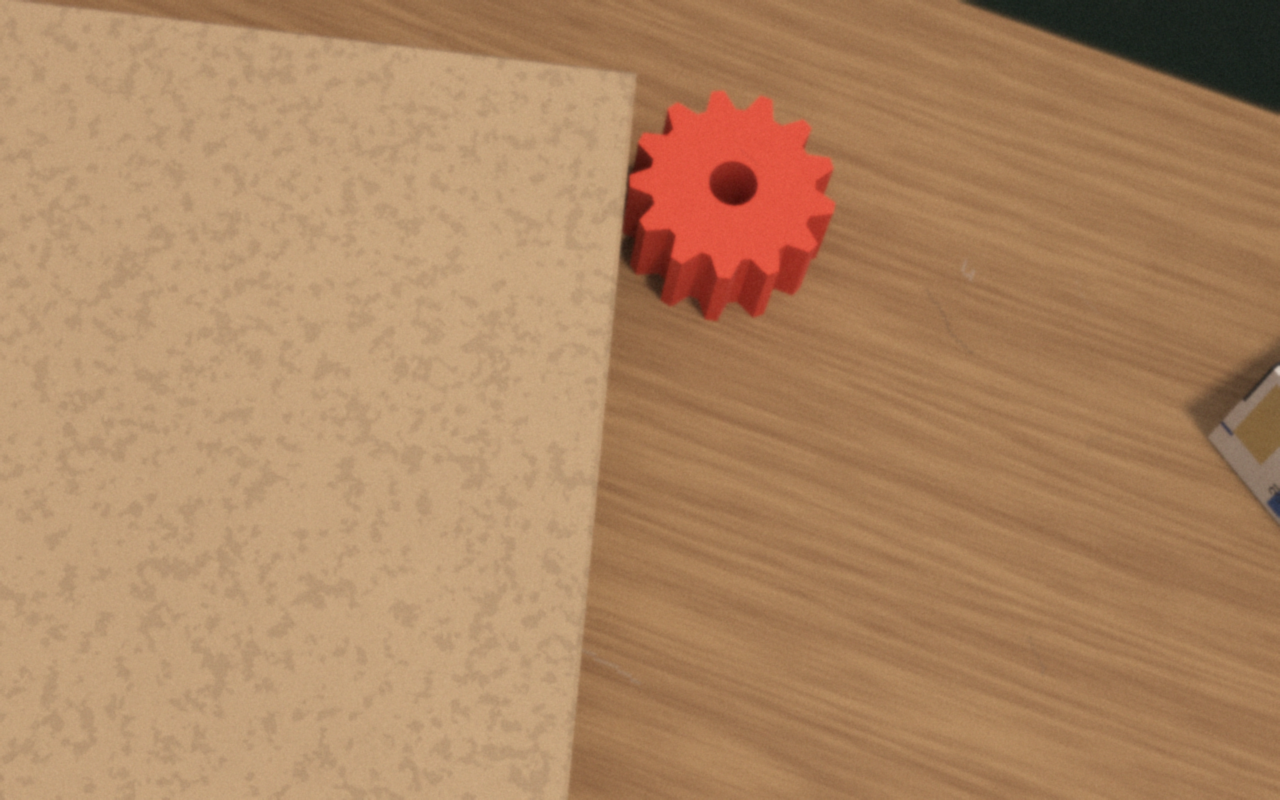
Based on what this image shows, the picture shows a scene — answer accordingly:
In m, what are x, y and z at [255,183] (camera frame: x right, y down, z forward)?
(-0.062, -0.035, 0.394)

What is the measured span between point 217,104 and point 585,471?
86 millimetres

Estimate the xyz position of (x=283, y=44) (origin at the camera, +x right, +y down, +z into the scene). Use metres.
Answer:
(-0.059, -0.059, 0.404)

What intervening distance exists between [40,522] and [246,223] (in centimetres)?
5.8

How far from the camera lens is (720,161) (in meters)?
0.410

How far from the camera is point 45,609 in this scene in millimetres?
367

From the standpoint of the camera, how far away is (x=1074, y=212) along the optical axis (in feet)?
1.422

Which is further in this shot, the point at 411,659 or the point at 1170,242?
the point at 1170,242

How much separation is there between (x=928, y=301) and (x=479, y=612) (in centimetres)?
10.4

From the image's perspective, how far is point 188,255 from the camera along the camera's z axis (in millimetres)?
389

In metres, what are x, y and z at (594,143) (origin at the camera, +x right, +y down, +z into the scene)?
(-0.007, -0.042, 0.402)

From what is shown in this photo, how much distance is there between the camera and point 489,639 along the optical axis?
1.217 feet

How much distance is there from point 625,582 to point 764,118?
82mm

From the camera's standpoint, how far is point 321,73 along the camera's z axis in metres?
0.402

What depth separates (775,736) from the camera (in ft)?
1.295

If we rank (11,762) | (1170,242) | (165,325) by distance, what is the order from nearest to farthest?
1. (11,762)
2. (165,325)
3. (1170,242)

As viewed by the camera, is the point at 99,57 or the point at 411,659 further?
the point at 99,57

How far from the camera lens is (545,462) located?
0.382 metres

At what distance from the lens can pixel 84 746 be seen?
360 mm

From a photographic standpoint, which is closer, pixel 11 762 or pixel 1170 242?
pixel 11 762

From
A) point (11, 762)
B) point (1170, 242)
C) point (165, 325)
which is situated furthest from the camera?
point (1170, 242)

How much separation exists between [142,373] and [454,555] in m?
0.057

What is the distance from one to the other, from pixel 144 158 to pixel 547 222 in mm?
66
